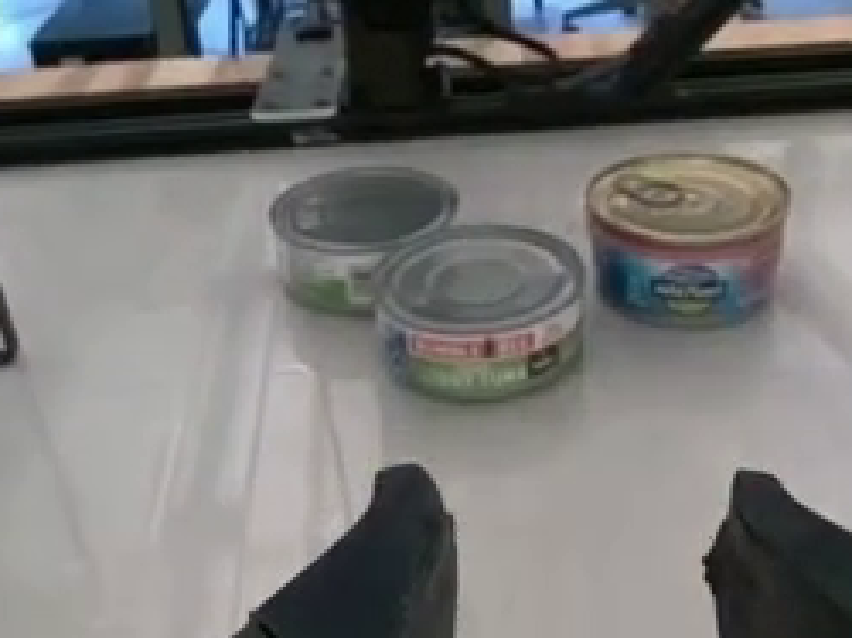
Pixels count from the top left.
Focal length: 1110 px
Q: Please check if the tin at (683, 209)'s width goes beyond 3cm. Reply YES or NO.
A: YES
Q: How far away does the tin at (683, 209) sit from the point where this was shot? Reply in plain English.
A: In camera coordinates, the tin at (683, 209) has a depth of 462mm.
